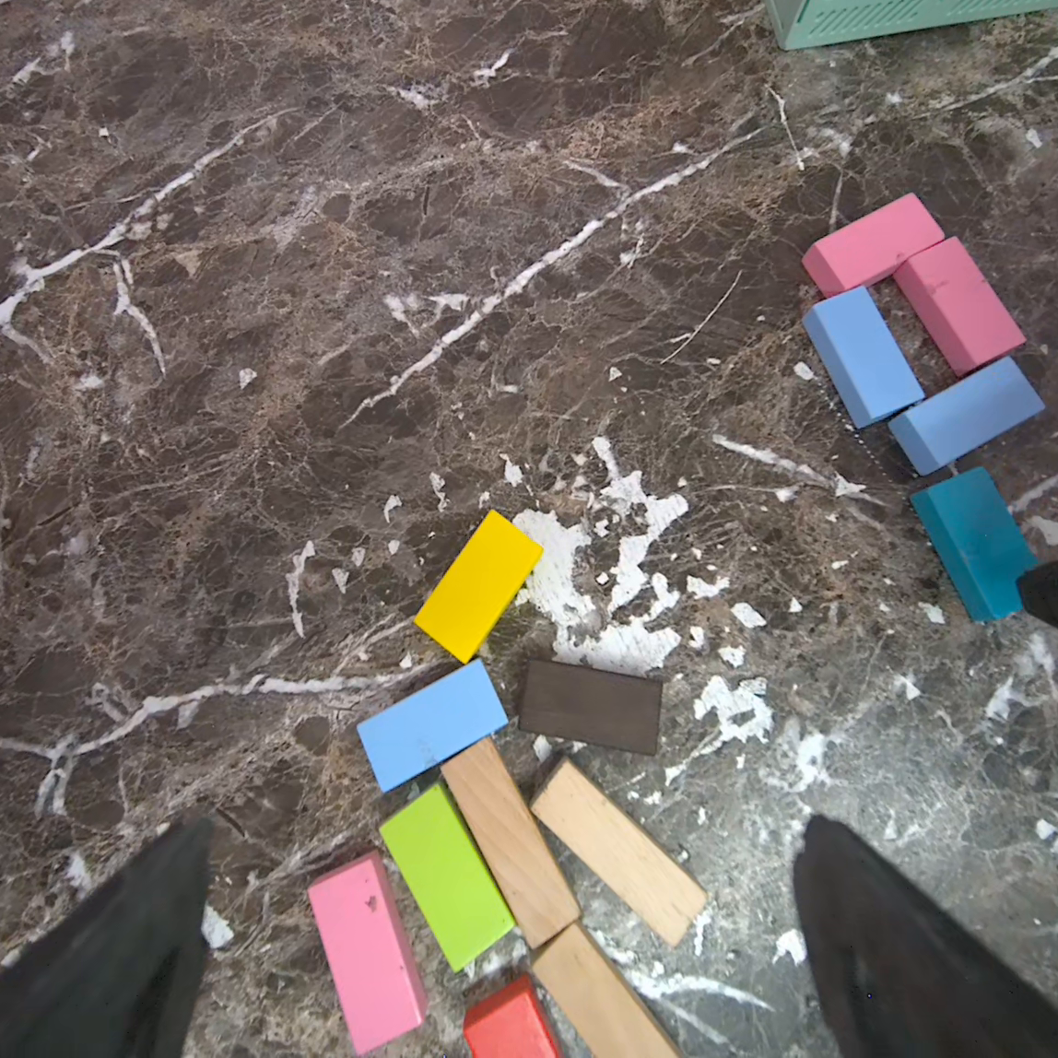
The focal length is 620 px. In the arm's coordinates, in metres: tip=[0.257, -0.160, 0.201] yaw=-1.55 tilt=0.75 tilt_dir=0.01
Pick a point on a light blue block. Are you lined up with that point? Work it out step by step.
Light blue block: pixel (451, 714)
Where the gripper would land if lowered vertically: (497, 752)
Offset right in the image ~ -0.020 m
Offset up in the image ~ 0.014 m
Image right, in the arm's axes = (cos(yaw), sin(yaw)) = (cos(-1.55), sin(-1.55)) = (0.021, -1.000)
Image up, in the arm's axes = (-sin(yaw), cos(yaw)) = (1.000, 0.021)
Move = offset right * image right + offset up * image up = -0.020 * (0.021, -1.000) + 0.014 * (1.000, 0.021) = (0.014, 0.020) m
New position = tip + move = (0.257, -0.160) + (0.014, 0.020) = (0.271, -0.140) m
Length of the move = sqrt(0.014**2 + 0.020**2) = 0.024 m
Lined up (within 0.02 m)? 0.024 >= 0.02, so no
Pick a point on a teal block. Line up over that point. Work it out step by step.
Teal block: pixel (973, 530)
Where the gripper would land if lowered vertically: (497, 752)
Offset right in the image ~ 0.216 m
Offset up in the image ~ 0.089 m
Image right, in the arm's axes = (cos(yaw), sin(yaw)) = (cos(-1.55), sin(-1.55)) = (0.021, -1.000)
Image up, in the arm's axes = (-sin(yaw), cos(yaw)) = (1.000, 0.021)
Move = offset right * image right + offset up * image up = 0.216 * (0.021, -1.000) + 0.089 * (1.000, 0.021) = (0.094, -0.214) m
New position = tip + move = (0.257, -0.160) + (0.094, -0.214) = (0.351, -0.374) m
Length of the move = sqrt(0.094**2 + (-0.214)**2) = 0.234 m
Already lined up (within 0.02 m)? 0.234 >= 0.02, so no
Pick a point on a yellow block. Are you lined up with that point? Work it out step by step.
Yellow block: pixel (481, 583)
Where the gripper would land if lowered vertically: (497, 752)
Offset right in the image ~ -0.008 m
Offset up in the image ~ 0.067 m
Image right, in the arm's axes = (cos(yaw), sin(yaw)) = (cos(-1.55), sin(-1.55)) = (0.021, -1.000)
Image up, in the arm's axes = (-sin(yaw), cos(yaw)) = (1.000, 0.021)
Move = offset right * image right + offset up * image up = -0.008 * (0.021, -1.000) + 0.067 * (1.000, 0.021) = (0.067, 0.009) m
New position = tip + move = (0.257, -0.160) + (0.067, 0.009) = (0.324, -0.151) m
Length of the move = sqrt(0.067**2 + 0.009**2) = 0.068 m
Lined up (within 0.02 m)? 0.068 >= 0.02, so no
